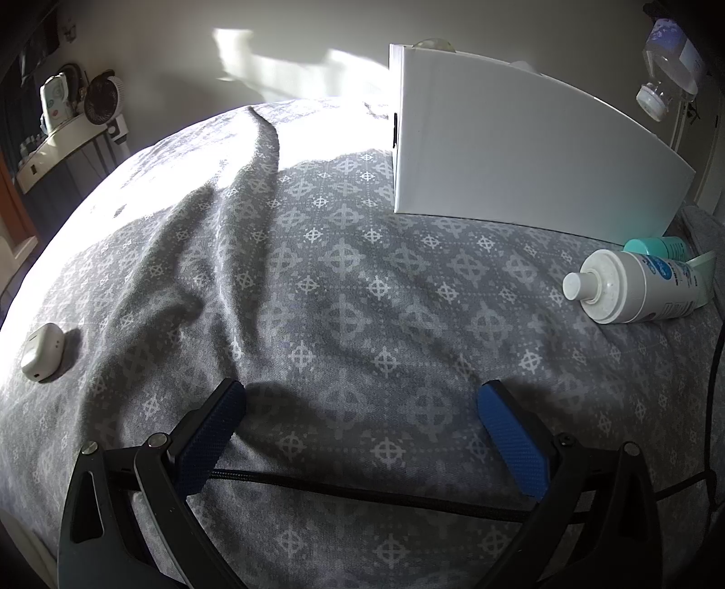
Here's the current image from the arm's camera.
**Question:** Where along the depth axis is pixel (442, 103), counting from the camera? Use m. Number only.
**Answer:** 0.119

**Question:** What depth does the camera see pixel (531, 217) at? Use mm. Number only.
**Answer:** 181

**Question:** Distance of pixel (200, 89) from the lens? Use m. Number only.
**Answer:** 0.719

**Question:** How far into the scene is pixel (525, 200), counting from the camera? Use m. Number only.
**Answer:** 0.170

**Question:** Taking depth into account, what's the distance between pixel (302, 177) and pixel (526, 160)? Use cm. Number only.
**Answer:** 18.1

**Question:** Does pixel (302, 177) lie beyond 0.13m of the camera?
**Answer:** Yes.

